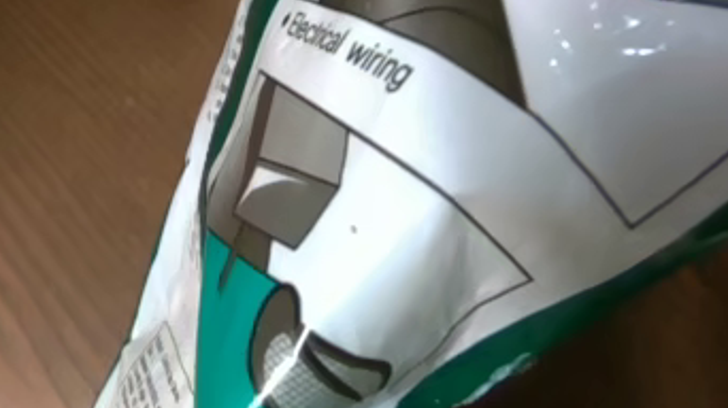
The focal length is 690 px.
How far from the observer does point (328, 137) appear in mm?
72

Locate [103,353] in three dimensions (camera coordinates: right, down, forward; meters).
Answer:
(-0.090, 0.052, 0.225)

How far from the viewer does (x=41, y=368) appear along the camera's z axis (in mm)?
223

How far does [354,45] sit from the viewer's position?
0.072 m

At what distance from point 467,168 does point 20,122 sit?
9.65 inches

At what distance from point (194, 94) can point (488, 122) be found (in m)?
0.218

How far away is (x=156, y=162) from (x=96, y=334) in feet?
0.224

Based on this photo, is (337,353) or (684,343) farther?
(684,343)

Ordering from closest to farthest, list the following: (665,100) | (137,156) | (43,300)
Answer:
(665,100), (43,300), (137,156)

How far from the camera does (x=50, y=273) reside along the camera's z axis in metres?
0.236

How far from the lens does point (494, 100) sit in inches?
2.61

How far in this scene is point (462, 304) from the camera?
0.225ft

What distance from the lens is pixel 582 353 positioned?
0.232m

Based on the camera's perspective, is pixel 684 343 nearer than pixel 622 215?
No

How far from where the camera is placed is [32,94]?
0.871 ft

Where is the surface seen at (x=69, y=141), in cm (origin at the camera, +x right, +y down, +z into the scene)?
(-11.6, -2.5, 25.7)

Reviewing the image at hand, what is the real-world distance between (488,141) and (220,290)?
0.032m

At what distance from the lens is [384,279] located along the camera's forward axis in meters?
0.066

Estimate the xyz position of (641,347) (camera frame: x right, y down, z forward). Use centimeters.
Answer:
(8.6, 4.6, 23.4)

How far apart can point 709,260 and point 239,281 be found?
213 mm

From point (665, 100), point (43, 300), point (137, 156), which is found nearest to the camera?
point (665, 100)

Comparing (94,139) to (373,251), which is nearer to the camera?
(373,251)
